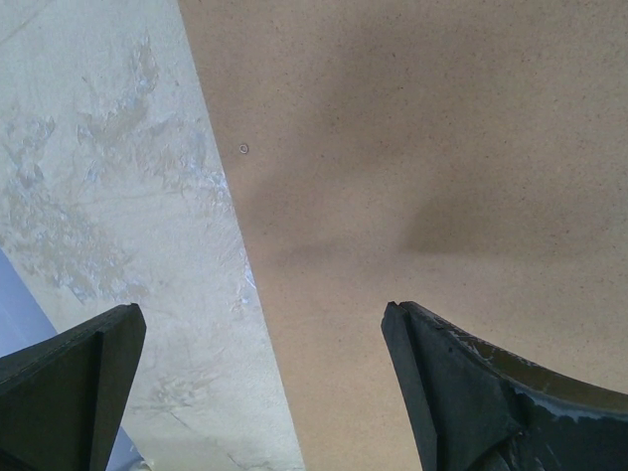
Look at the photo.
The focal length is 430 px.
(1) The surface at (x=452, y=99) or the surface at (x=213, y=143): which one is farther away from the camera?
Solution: Of the surface at (x=452, y=99) and the surface at (x=213, y=143), the one with the larger depth is the surface at (x=213, y=143).
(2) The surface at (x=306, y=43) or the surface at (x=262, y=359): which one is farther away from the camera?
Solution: Of the surface at (x=306, y=43) and the surface at (x=262, y=359), the one with the larger depth is the surface at (x=262, y=359).
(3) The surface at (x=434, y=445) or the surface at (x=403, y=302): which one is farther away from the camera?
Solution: Of the surface at (x=434, y=445) and the surface at (x=403, y=302), the one with the larger depth is the surface at (x=403, y=302).
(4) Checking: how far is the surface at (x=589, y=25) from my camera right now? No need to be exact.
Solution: The distance from the camera to the surface at (x=589, y=25) is 122 mm.
